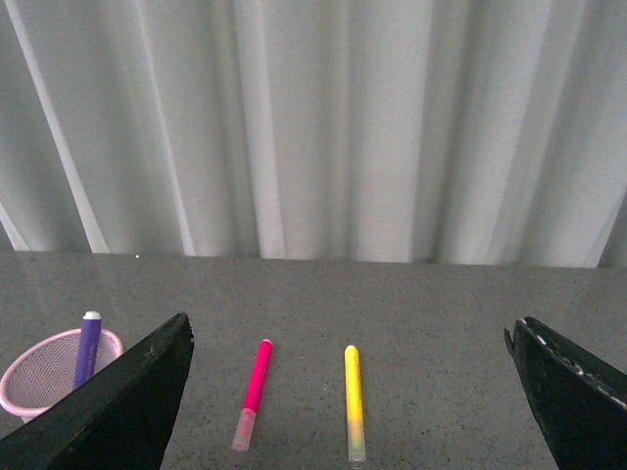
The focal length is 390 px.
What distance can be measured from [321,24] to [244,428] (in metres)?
0.47

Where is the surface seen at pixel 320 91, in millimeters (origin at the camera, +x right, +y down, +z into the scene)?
(10, -201, 527)

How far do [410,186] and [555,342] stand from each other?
19.97 inches

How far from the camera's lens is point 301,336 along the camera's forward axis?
1.630 ft

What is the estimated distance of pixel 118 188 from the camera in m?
0.63

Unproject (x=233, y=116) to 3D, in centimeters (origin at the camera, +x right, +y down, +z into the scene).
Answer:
(-11.8, -18.2, 57.4)

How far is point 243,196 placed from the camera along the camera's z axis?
645 mm

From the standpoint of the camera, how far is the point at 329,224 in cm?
64.9

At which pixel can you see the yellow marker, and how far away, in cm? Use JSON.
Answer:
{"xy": [353, 397], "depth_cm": 40.3}

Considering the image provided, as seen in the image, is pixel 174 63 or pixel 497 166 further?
pixel 497 166

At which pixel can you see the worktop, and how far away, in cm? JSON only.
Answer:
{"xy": [441, 313], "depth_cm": 53.3}

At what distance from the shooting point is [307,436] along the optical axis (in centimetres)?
37.6

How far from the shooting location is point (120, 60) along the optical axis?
53.5 centimetres

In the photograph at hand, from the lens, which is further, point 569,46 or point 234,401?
point 569,46

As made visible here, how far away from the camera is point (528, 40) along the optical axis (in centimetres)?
46.8

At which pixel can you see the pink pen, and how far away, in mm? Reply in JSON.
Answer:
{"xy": [252, 389], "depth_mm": 413}

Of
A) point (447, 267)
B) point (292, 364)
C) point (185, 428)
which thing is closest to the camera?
point (185, 428)

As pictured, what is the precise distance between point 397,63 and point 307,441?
0.45 m

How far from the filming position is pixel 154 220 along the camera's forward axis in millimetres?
686

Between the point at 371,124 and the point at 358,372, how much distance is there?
330mm
